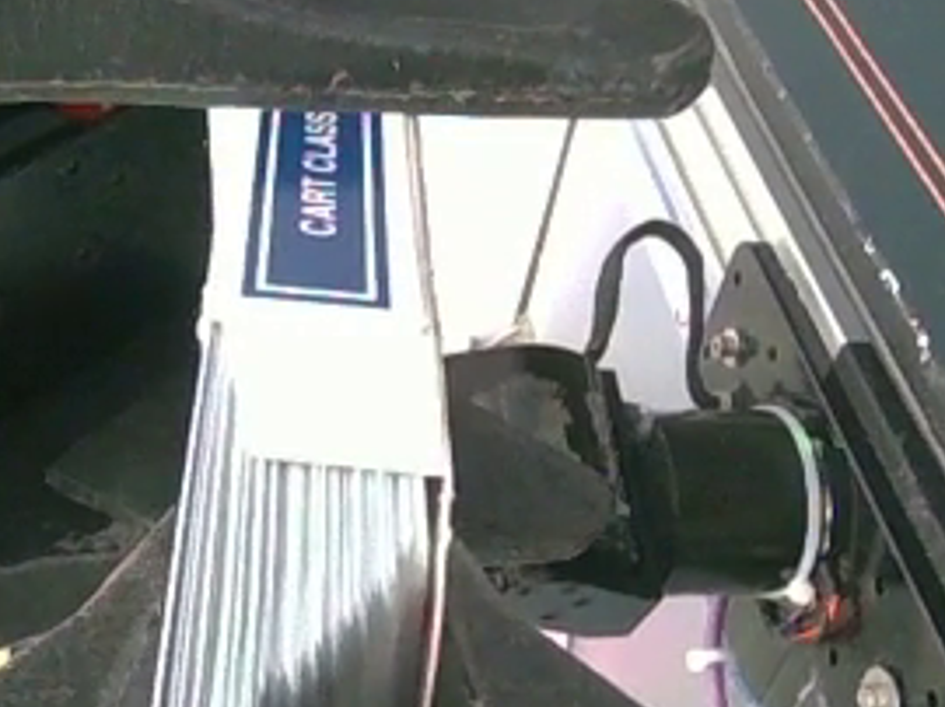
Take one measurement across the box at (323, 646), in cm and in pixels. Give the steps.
Actual span ≈ 1.8 cm
Edge pixels: (166, 629), (430, 658)
Span in pixels = sqrt((430 - 166)^2 + (658 - 629)^2) = 266 px
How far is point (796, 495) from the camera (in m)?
0.438
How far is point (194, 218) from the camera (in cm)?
20.4
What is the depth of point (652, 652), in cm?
60.9
